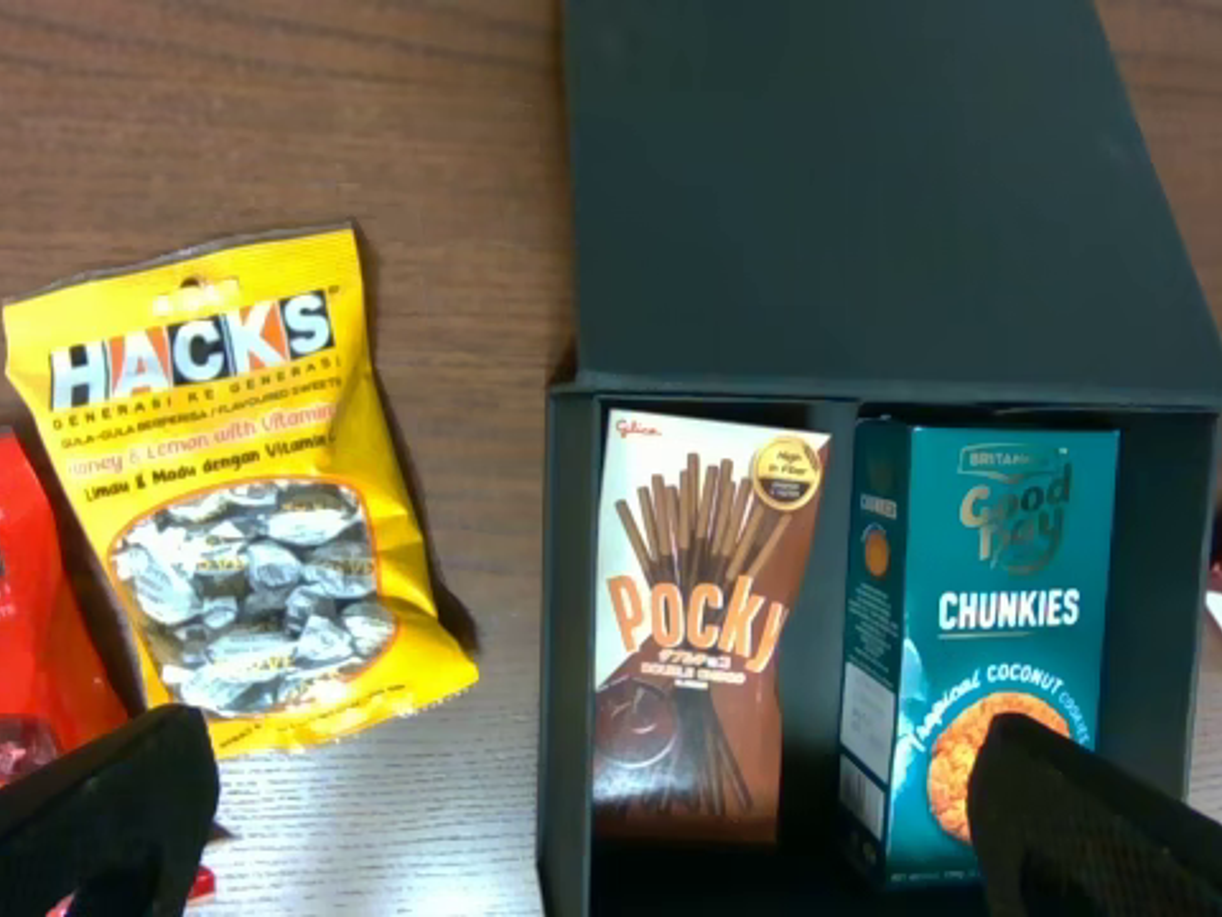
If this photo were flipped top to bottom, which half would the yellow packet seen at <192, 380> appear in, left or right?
Left
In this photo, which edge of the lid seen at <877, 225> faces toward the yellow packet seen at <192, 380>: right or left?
Left
